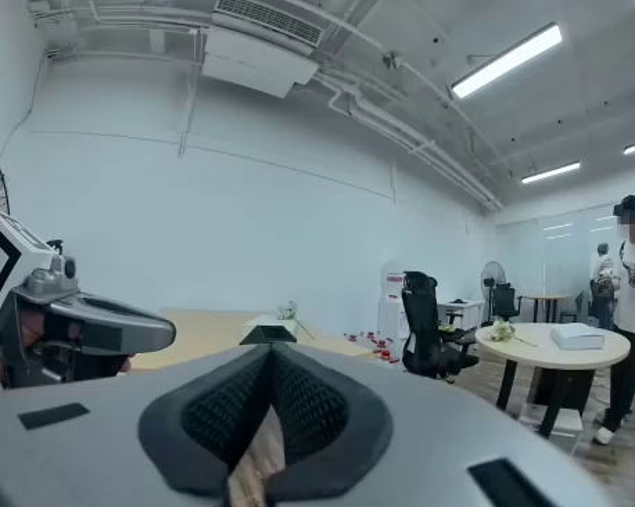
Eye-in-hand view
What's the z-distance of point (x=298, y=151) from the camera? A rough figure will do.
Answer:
Approximately 196 cm.
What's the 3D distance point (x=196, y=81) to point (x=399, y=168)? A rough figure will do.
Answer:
It's about 268 cm.
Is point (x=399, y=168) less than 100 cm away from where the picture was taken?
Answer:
no
